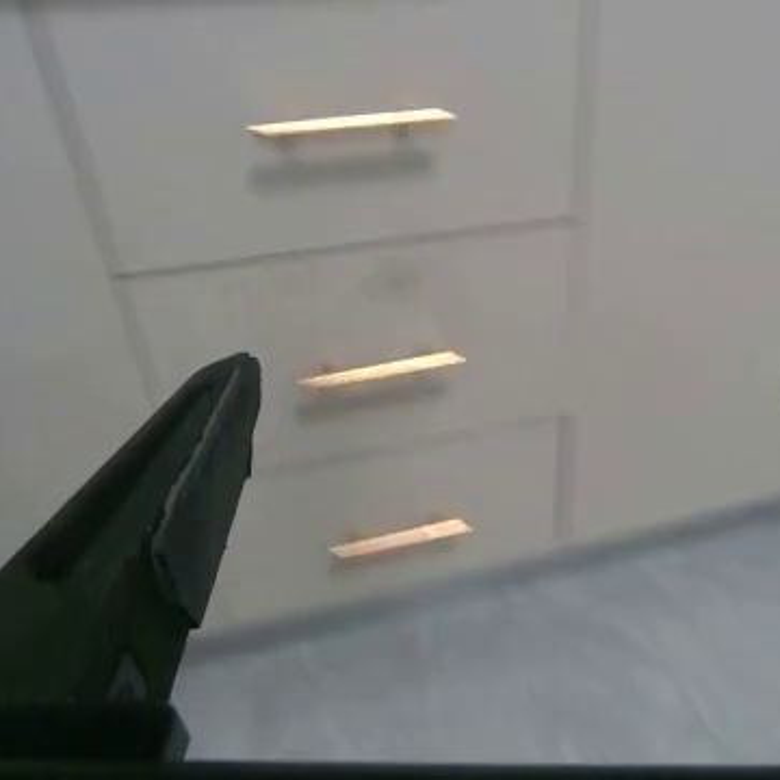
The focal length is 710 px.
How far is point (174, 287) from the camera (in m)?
0.607
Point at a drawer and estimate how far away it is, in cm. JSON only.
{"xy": [187, 72], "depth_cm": 52.3}
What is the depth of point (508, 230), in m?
0.677
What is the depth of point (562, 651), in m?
0.847
